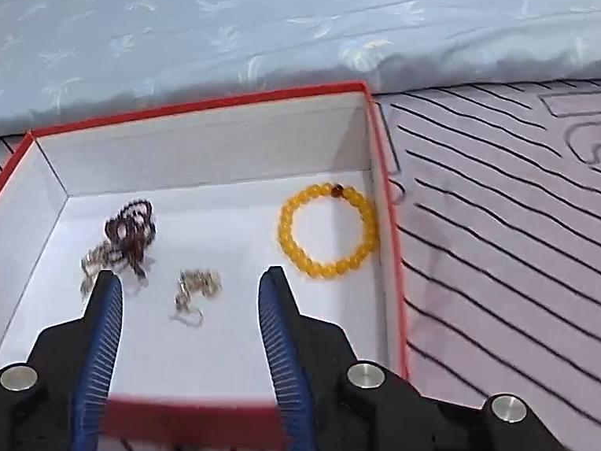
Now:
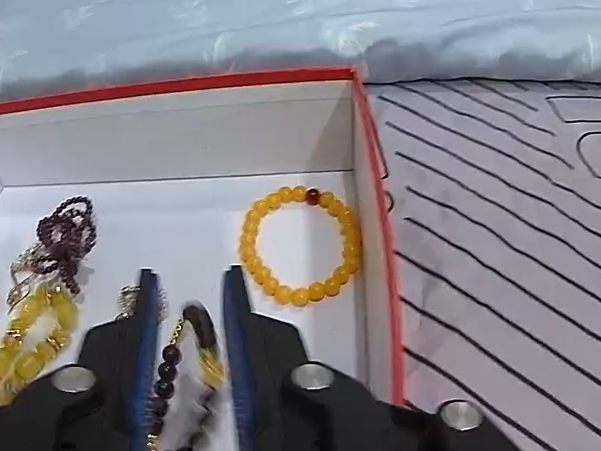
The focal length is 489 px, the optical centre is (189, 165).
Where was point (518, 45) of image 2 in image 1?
[512, 51]
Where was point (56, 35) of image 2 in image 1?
[105, 63]
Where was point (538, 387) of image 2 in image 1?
[531, 337]
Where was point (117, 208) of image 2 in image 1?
[172, 208]
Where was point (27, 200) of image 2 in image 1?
[93, 205]
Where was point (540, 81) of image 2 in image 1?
[535, 82]
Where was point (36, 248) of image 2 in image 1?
[104, 244]
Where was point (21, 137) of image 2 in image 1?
[86, 151]
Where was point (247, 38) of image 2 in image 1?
[276, 60]
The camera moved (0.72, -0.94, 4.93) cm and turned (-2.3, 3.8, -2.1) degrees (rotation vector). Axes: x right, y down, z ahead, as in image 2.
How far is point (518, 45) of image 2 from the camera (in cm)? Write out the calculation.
In image 1: (512, 51)
Lens distortion: too large to triangulate
Estimated depth ≈ 26.0 cm
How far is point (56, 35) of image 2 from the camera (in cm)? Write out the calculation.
In image 1: (105, 63)
Lens distortion: too large to triangulate
Estimated depth ≈ 38.4 cm
